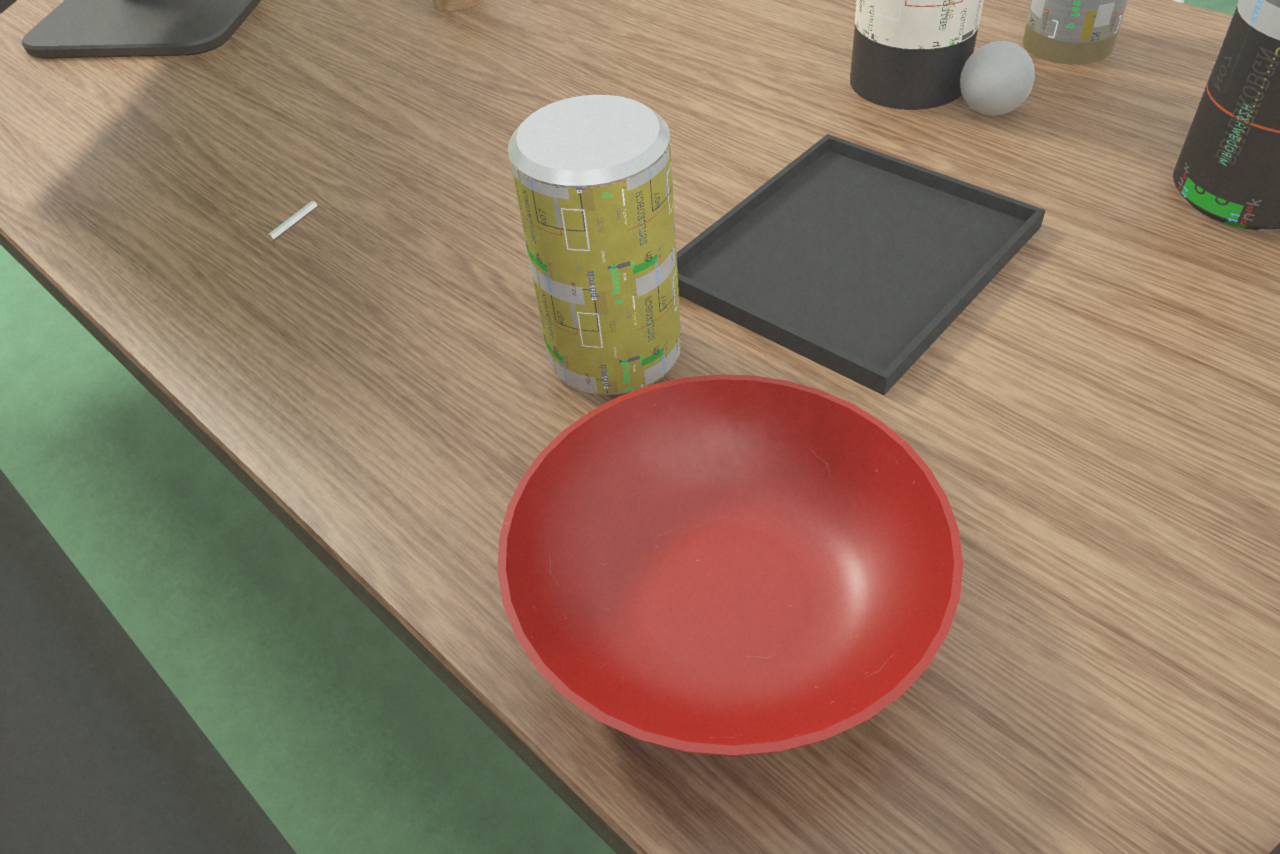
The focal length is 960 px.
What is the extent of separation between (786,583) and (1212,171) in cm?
33.1

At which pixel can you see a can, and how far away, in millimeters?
(600,239), 388 millimeters

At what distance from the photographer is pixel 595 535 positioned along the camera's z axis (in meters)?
0.387

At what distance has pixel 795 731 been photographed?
1.027 feet

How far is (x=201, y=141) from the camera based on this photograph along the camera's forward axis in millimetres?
650

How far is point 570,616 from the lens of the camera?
359 millimetres

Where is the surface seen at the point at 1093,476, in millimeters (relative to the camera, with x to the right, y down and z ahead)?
(190, 21, 405)

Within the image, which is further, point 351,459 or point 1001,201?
point 1001,201

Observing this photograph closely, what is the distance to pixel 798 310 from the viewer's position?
0.485 metres

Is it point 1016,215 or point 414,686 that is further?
point 414,686

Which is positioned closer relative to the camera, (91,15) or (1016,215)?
(1016,215)

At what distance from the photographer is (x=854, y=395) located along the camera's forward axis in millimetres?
447

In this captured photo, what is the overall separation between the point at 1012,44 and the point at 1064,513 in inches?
12.74

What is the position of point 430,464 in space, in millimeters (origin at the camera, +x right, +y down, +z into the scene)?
(-95, 17, 436)

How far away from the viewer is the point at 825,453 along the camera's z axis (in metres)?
0.393

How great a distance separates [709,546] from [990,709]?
0.119 meters

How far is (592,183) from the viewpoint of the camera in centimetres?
36.9

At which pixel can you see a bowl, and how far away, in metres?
(730, 564), 0.383 metres

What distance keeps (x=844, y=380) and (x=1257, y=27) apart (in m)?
0.253
